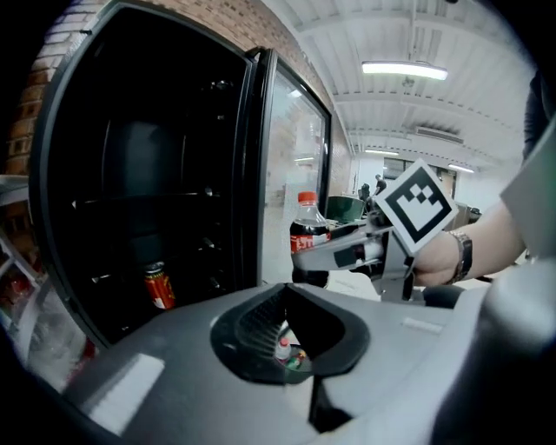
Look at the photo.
### Is the camera closer to the spot at pixel (325, 190) than to the spot at pixel (374, 220)?
(1) Yes
(2) No
(2)

### Is the camera closer to the spot at pixel (354, 199) than to the spot at pixel (340, 118)?
(1) Yes
(2) No
(1)

### Is the camera closer to the spot at pixel (315, 130) than to the spot at pixel (376, 117)?
(1) No
(2) Yes
(2)

### How far away does the spot at pixel (335, 265) sit from the point where this was shot?
(1) 786 mm
(2) 142 mm
(3) 251 mm
(4) 444 mm
(2)

### Any idea how far the spot at pixel (340, 118) is from the spot at pixel (376, 117)?
(1) 4386 mm
(2) 1031 mm
(3) 2707 mm
(4) 1671 mm
(2)

### What's the 3D distance the spot at pixel (335, 265) to the spot at pixel (315, 130)?
(1) 474 mm
(2) 257 mm
(3) 874 mm
(4) 139 mm
(1)

### Based on this photo, what's the distance between the spot at pixel (354, 199) and the spot at pixel (374, 220)?
(1) 580 mm
(2) 2094 mm
(3) 3981 mm
(4) 1102 mm
(2)

